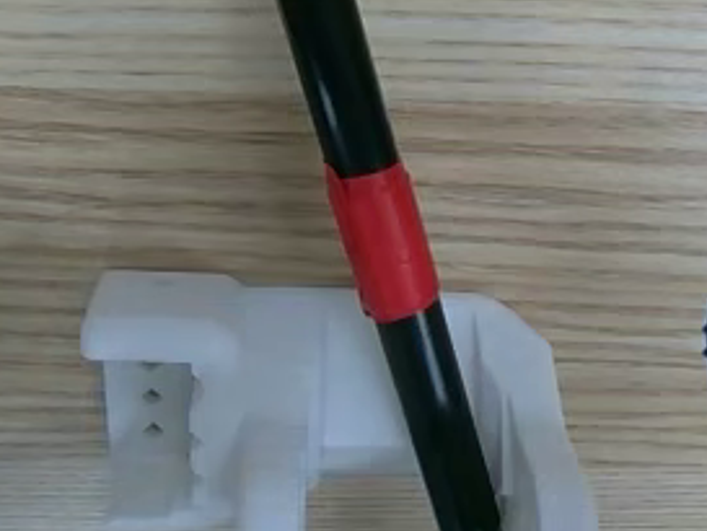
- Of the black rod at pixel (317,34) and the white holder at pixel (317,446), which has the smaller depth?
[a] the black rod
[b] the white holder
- [a]
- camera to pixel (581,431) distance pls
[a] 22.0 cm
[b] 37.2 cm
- [a]
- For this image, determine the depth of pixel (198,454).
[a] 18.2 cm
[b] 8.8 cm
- [a]
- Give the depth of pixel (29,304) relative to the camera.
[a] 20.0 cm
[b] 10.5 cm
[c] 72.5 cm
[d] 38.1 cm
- [a]
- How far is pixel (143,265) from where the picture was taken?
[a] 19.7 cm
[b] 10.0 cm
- [a]
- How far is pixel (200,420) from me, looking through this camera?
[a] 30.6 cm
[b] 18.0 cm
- [b]
